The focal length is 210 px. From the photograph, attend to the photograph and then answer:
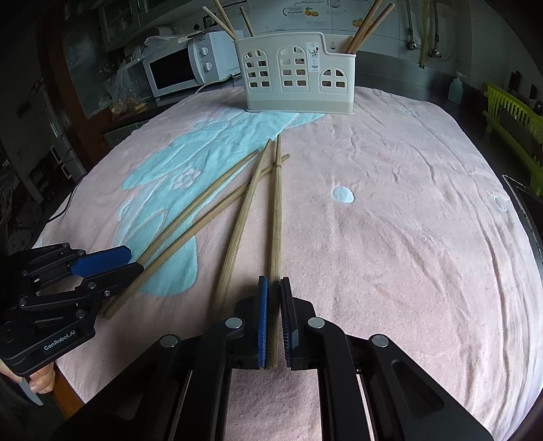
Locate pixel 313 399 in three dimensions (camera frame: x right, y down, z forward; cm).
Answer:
(2.3, 9.1, 8.4)

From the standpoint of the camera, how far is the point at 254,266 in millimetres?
143

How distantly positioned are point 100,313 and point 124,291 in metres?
0.038

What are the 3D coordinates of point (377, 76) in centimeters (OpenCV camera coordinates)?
(52.5, -75.7, 71.7)

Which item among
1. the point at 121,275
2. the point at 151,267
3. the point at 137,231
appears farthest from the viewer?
the point at 137,231

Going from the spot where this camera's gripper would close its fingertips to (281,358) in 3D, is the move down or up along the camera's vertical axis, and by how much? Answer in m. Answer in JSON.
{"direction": "down", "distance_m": 0.035}

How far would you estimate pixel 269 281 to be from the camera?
0.131 meters

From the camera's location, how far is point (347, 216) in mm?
159

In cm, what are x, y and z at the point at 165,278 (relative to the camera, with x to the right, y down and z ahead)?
(-8.2, 3.7, 14.5)

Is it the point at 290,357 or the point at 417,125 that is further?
the point at 417,125

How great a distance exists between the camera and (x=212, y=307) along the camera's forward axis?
0.412 ft

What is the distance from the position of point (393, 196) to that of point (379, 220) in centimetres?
3.7

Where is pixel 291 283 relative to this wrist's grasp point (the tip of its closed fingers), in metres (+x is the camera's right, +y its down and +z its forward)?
(0.012, -0.003, 0.002)

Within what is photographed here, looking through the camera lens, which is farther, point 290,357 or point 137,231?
point 137,231

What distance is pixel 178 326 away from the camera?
0.392 ft

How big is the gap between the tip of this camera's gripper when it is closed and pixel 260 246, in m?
0.036

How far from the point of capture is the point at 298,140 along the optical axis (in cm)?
24.3

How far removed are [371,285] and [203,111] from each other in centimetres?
45.5

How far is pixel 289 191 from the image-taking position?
7.32 inches

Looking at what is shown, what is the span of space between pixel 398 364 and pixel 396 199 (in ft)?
0.505

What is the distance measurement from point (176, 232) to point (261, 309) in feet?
0.399

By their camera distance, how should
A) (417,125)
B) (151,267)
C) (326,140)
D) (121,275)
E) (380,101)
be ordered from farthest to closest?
(380,101) > (417,125) > (326,140) > (151,267) > (121,275)

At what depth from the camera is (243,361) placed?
0.065 m

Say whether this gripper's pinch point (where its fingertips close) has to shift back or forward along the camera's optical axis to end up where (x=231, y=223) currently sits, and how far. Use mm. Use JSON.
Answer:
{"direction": "forward", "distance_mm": 42}

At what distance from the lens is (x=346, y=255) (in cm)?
13.9

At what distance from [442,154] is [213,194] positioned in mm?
306

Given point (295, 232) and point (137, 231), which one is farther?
point (137, 231)
